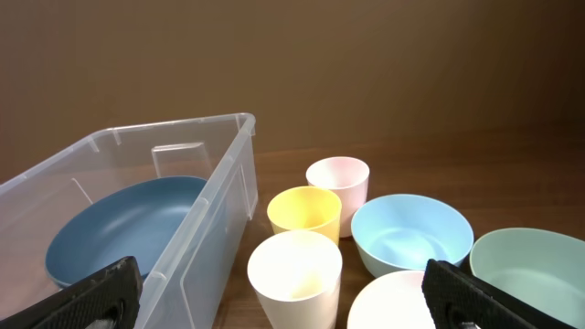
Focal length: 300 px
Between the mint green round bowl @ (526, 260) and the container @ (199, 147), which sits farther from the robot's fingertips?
the container
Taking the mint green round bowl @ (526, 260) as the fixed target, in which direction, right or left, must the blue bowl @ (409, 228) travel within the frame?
right
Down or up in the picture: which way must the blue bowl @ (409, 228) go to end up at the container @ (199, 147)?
up
